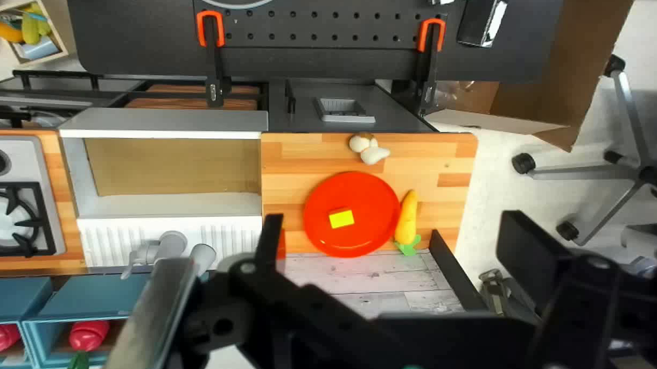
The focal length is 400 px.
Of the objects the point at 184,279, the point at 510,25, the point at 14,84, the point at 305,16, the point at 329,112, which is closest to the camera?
the point at 184,279

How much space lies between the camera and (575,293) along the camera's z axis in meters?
0.095

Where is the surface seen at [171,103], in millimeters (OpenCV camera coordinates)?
(-339, -175, 851)

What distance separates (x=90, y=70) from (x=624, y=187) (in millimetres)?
1612

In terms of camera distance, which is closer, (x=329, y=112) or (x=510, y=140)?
(x=329, y=112)

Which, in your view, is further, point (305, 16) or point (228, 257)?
point (228, 257)

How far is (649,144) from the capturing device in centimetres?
134.9

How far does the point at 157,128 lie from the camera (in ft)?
2.193

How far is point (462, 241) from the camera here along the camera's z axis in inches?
56.21

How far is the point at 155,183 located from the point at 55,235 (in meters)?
0.188

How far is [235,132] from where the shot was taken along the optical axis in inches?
26.46

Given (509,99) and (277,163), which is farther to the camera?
(509,99)

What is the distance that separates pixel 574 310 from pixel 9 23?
1249mm

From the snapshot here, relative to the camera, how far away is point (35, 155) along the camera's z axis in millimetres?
623

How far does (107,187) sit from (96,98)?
0.268 m

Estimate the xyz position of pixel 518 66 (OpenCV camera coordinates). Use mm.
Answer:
(265, -164, 551)

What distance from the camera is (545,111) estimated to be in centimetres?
98.1

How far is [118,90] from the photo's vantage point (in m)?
0.997

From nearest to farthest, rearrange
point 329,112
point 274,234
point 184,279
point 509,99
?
point 184,279 < point 274,234 < point 329,112 < point 509,99

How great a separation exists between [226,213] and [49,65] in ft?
2.256

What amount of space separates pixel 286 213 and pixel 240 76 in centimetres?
29.6

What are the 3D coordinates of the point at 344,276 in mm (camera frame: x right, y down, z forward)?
(29, 164, 705)

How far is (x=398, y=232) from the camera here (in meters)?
0.726
